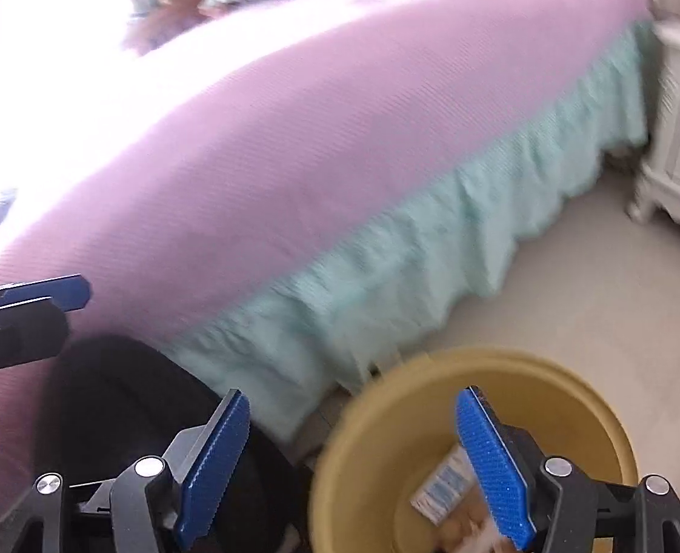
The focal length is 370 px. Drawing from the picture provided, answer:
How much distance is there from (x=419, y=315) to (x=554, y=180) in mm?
317

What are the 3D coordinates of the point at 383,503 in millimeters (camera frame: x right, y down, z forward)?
(56, 298, 423)

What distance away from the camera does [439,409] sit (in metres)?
0.396

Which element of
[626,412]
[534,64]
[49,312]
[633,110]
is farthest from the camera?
[633,110]

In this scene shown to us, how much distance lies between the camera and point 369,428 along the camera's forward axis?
0.331m

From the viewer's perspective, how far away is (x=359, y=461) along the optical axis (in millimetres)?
337

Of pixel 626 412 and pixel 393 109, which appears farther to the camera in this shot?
pixel 626 412

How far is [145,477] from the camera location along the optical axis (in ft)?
0.209

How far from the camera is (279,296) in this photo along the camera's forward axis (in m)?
0.345

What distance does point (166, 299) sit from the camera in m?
0.272

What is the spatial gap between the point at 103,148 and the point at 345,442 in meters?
0.351

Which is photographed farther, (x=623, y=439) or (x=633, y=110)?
(x=633, y=110)

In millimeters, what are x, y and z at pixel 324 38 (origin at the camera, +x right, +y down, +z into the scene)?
(-16, -227, 303)

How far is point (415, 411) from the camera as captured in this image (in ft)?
1.235

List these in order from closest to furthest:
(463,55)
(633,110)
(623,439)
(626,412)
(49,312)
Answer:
(49,312) → (623,439) → (463,55) → (626,412) → (633,110)

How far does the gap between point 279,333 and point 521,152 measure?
38.3 centimetres

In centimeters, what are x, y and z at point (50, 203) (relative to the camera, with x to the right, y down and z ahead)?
(-24.4, -6.6, 24.0)

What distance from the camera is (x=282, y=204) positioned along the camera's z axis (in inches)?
11.42

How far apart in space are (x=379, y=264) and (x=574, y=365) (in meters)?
0.418

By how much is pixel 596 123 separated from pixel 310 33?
0.509m

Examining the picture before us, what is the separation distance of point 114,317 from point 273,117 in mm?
194

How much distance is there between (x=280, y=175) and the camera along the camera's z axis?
10.85 inches

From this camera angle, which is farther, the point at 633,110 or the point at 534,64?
the point at 633,110
